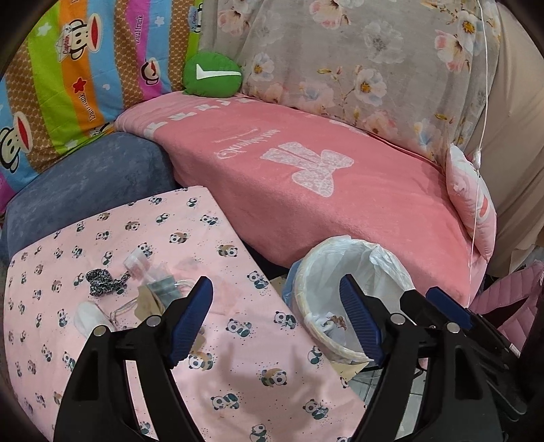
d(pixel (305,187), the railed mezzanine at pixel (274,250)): Not in view.
pixel of the salmon-pink plush blanket: (340,190)
thin white plastic bag pixel: (320,272)
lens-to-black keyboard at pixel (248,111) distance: Black keyboard not visible.
proximity winner pixel (444,141) vs the black-and-white speckled scrap: The black-and-white speckled scrap.
